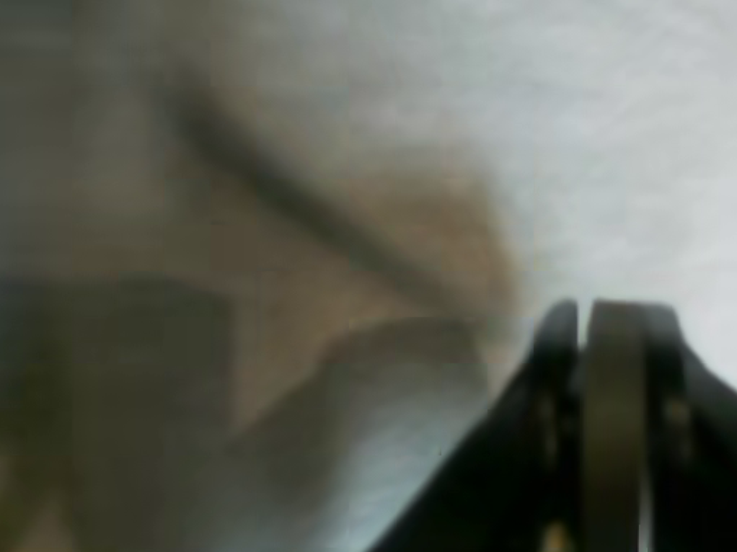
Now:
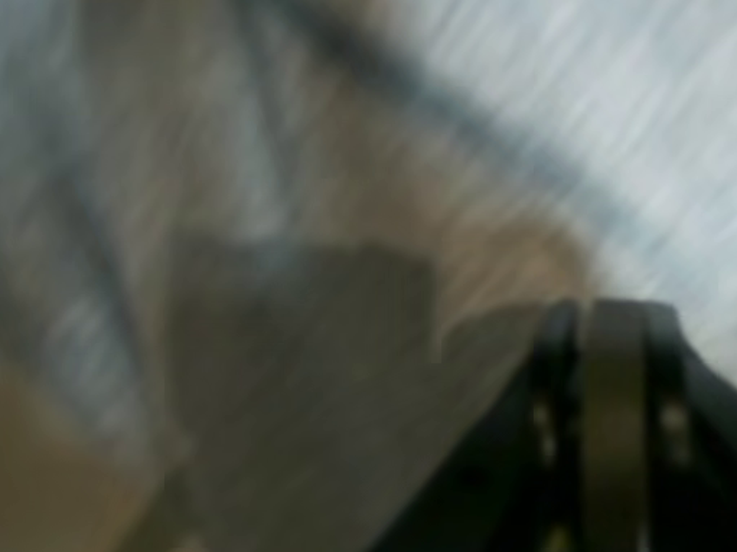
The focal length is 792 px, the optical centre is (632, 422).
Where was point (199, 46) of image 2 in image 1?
[122, 163]
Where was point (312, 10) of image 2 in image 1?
[223, 151]
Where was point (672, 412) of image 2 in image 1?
on the gripper
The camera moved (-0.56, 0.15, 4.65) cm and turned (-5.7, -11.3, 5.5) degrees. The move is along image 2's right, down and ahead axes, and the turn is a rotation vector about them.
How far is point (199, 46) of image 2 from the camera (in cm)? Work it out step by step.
In image 1: (122, 163)
Lens distortion: small
With the camera's turn undone = (122, 163) rotated by (5.7, 11.3, -5.5) degrees = (284, 144)
Disparity in y = 144 − 46 = 98 px
Pixels from centre = 144 − 422 = -278 px
Depth = (focal length × move down − pixels from centre × move ahead) ÷ disparity = (792 × 0.15 − (-278) × 4.65) ÷ 98 = (118.8 − (-1292.7)) ÷ 98 = 1411.5 ÷ 98 = 14.4 cm
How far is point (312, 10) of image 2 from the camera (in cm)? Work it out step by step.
In image 1: (223, 151)
Lens distortion: small
With the camera's turn undone = (223, 151) rotated by (5.7, 11.3, -5.5) degrees = (368, 118)
Disparity in y = 118 − 10 = 108 px
Pixels from centre = 118 − 422 = -304 px
Depth = (focal length × move down − pixels from centre × move ahead) ÷ disparity = (792 × 0.15 − (-304) × 4.65) ÷ 108 = (118.8 − (-1413.6)) ÷ 108 = 1532.4 ÷ 108 = 14.2 cm
